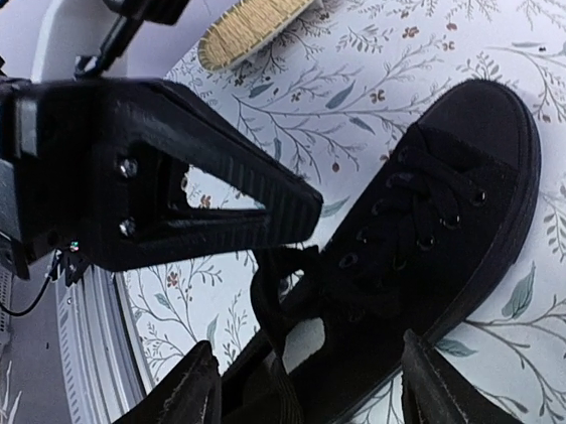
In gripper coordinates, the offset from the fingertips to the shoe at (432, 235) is 5.8 centimeters right, 0.0 centimeters up and 6.3 centimeters forward.
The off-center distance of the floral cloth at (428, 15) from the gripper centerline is 11.5 centimeters right.
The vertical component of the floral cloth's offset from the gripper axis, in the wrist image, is 10.7 centimeters up.
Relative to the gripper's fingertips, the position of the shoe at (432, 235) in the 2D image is higher.
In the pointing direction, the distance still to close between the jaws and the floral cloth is 25.9 centimeters.
